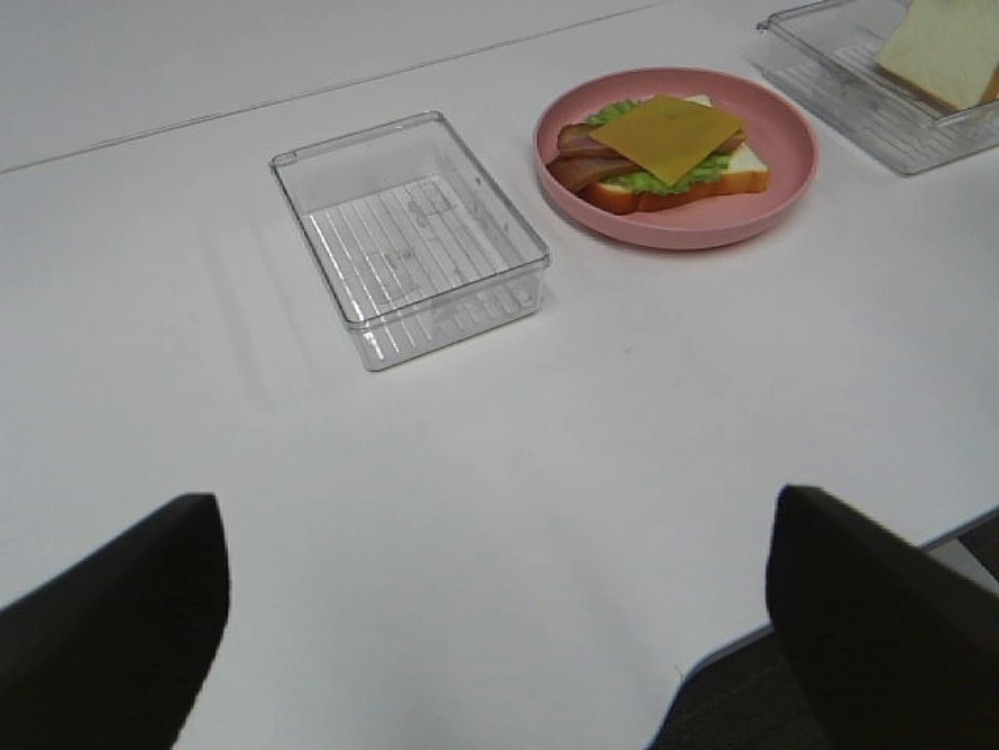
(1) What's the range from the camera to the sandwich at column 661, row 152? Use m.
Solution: 0.558 m
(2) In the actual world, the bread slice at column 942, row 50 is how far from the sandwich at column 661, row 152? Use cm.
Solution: 26.8 cm
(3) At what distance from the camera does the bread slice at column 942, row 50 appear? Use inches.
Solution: 24.7 in
